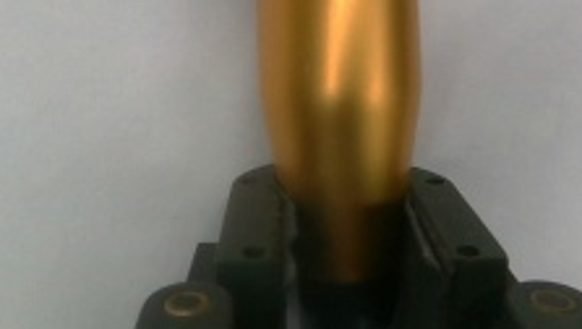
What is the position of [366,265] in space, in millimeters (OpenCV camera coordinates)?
(10, 14, 76)

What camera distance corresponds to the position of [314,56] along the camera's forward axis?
71 mm

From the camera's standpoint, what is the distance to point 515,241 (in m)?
0.115

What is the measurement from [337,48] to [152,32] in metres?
0.048

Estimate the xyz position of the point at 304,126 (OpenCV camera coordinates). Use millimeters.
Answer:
(2, -5, 73)

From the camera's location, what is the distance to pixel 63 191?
10.5 centimetres

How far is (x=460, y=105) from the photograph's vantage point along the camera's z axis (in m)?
0.112

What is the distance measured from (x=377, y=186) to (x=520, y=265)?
5.7 cm

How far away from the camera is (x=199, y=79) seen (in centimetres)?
10.6

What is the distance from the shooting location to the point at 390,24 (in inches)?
2.81

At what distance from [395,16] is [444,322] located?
0.124ft

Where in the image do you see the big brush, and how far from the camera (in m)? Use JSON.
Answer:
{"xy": [337, 84], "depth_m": 0.071}

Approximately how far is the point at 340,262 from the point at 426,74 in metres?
0.051

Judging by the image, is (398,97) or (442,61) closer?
(398,97)

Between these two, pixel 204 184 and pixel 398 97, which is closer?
pixel 398 97

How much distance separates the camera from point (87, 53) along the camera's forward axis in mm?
104

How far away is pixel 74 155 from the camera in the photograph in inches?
4.12
